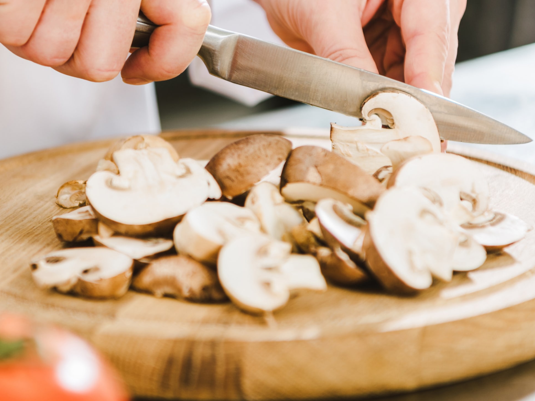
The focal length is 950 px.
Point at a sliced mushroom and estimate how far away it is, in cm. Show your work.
Position in the image: (146, 192)
Opposite edges: (88, 198), (208, 184)
Size in the image = sqrt((208 - 88)**2 + (198 - 184)**2) = 121 px
Actual size ~ 4.6 cm
Distance from the camera = focal length * actual size / size in the image = 950 * 4.6 / 121 = 36.1 cm
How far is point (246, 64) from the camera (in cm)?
43.1
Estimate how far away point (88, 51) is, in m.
0.380
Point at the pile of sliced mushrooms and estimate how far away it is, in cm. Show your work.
Position in the image: (279, 215)
Opposite edges: (31, 265), (518, 219)
Size in the image = sqrt((518 - 31)**2 + (265 - 219)**2) = 489 px
Actual size ~ 17.9 cm
Distance from the camera = focal length * actual size / size in the image = 950 * 17.9 / 489 = 34.8 cm
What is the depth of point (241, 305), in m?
0.305
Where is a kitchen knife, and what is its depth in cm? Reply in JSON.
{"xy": [313, 78], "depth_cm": 43.0}
